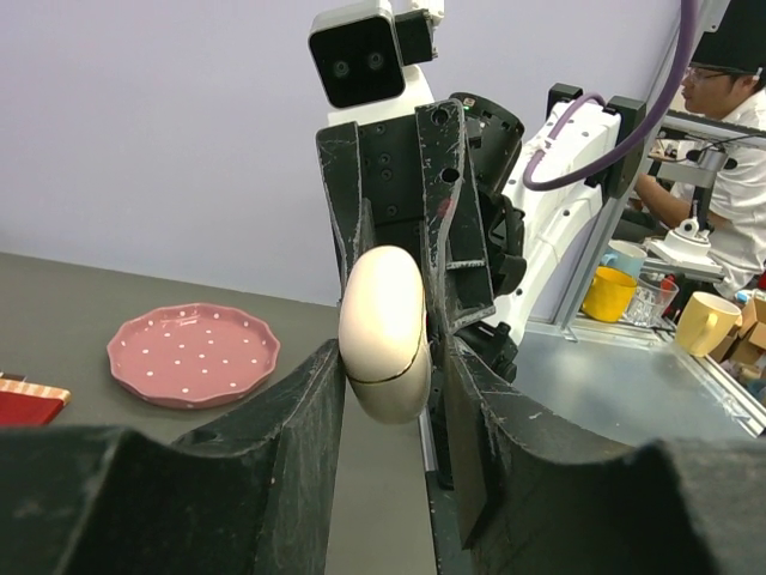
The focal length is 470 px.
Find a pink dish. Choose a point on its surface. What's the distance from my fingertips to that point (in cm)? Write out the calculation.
Where the fingertips would meet: at (392, 348), depth: about 14.9 cm
Pink dish: at (193, 356), depth: about 57.7 cm
Ahead = object depth - fingertip depth = 57.7 - 14.9 = 42.8 cm
Right of the fingertips: about -24.4 cm
Down from the fingertips: about 6.5 cm
Straight-line distance = sqrt(ahead^2 + right^2 + down^2) = sqrt(42.8^2 + (-24.4)^2 + 6.5^2) = 49.7 cm
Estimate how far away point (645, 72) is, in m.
0.679
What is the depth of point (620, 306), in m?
0.910
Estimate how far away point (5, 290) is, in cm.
62.6
